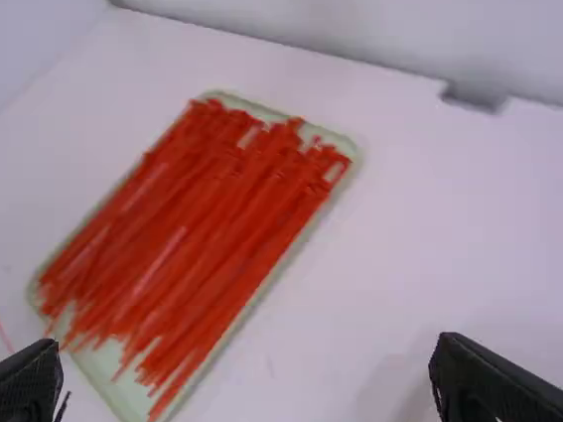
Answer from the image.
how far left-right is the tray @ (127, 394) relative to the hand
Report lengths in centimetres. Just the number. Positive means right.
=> -11.8
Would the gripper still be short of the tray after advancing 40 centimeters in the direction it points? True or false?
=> false
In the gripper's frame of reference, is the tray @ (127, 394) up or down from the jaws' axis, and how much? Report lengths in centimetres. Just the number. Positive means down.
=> 25.1
